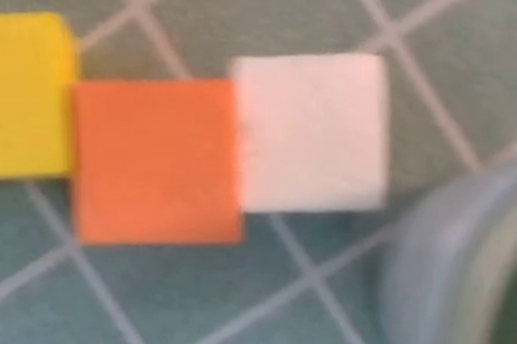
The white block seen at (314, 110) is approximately 1.3 inches in width.
